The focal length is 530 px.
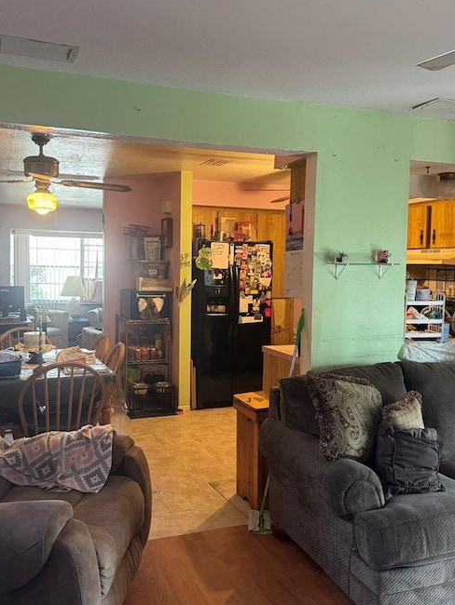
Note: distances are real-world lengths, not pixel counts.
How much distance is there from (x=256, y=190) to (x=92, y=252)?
3999 millimetres

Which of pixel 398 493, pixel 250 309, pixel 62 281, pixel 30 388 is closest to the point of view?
pixel 398 493

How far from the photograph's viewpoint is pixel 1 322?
609cm

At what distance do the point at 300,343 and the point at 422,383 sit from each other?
0.70 metres

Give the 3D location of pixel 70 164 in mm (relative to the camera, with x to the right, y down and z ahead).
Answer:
(-1456, -1282, 4786)

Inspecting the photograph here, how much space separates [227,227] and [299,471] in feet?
11.5

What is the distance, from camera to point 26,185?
234 inches

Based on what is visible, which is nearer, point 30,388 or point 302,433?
point 302,433

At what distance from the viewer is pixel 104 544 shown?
72.7 inches

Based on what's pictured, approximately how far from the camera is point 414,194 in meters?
3.81

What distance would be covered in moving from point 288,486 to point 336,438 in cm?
43

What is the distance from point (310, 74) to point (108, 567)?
2.28m

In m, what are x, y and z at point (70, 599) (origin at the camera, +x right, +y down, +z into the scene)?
(-0.49, 0.93, 1.63)

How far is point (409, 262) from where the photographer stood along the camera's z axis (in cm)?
571

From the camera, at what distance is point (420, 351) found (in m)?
3.36

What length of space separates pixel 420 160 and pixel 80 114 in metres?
2.11

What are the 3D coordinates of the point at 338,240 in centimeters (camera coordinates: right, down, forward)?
(65, -37, 313)

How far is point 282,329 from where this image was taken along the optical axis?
221 inches

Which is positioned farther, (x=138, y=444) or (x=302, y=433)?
(x=138, y=444)

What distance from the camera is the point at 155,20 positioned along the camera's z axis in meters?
1.94

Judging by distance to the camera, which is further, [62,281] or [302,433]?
[62,281]

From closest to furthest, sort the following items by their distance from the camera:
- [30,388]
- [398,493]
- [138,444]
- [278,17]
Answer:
[278,17] → [398,493] → [30,388] → [138,444]

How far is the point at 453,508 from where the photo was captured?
2186mm
